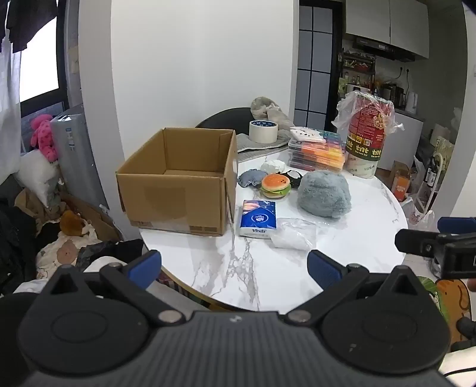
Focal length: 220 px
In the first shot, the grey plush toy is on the right.
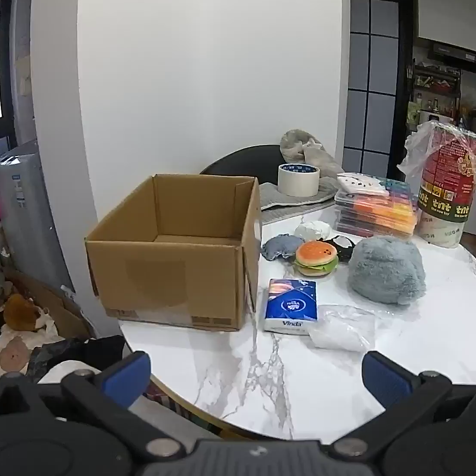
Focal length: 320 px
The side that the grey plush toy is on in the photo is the right.
